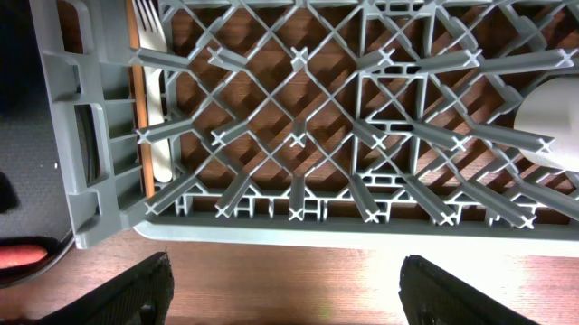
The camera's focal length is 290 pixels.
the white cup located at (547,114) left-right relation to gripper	right
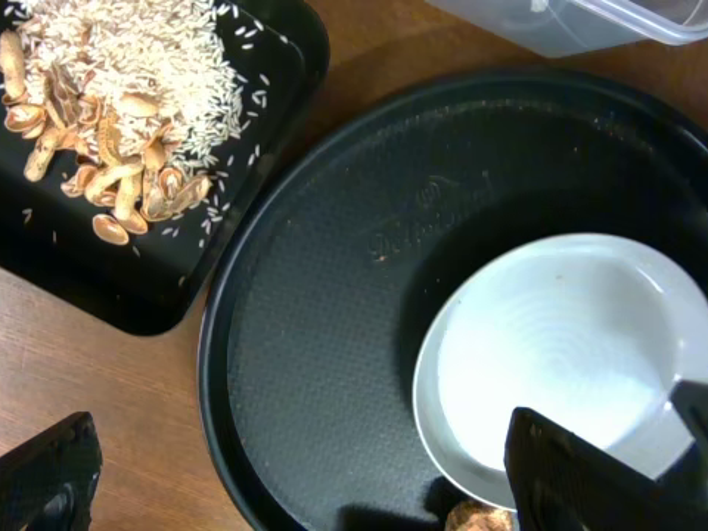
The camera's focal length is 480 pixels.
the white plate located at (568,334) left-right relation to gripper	right
